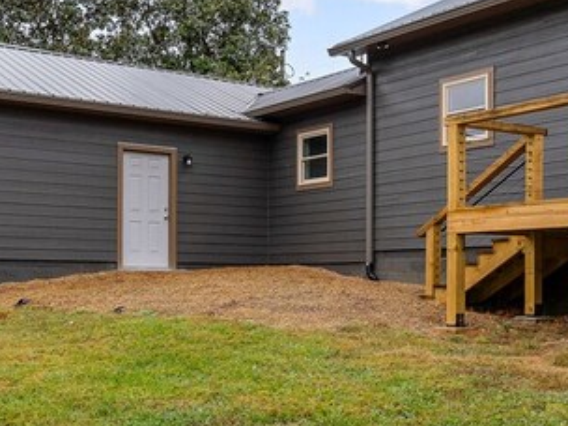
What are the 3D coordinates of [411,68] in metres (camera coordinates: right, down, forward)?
(1.58, -1.79, 11.64)

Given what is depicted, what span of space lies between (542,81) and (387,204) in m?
3.01

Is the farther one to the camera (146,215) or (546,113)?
(146,215)

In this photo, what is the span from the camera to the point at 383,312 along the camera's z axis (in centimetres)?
879

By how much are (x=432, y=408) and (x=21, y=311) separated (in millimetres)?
6153

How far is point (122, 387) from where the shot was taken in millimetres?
5670

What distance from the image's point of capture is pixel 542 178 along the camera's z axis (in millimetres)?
9317

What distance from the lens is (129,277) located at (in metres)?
12.6

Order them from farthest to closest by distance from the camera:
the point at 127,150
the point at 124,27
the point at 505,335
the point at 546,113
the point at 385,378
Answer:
1. the point at 124,27
2. the point at 127,150
3. the point at 546,113
4. the point at 505,335
5. the point at 385,378

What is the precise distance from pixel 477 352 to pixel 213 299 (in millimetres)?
3835

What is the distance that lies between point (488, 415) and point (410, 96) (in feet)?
24.6

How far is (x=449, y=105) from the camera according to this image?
11072mm

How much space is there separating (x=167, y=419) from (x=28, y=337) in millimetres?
3506

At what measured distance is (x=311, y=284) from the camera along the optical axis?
35.9 ft

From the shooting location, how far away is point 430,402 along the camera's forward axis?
4934 mm

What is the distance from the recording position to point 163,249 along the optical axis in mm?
14213

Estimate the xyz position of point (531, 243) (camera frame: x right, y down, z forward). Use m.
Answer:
(2.27, 0.29, 8.63)

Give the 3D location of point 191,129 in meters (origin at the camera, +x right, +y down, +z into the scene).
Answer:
(-1.37, -1.25, 14.48)

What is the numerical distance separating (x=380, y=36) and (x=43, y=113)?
4.80 meters

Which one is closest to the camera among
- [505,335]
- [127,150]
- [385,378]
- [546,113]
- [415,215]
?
[385,378]

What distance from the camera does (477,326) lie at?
817 centimetres

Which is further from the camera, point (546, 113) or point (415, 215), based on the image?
point (415, 215)

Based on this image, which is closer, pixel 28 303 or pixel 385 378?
pixel 385 378
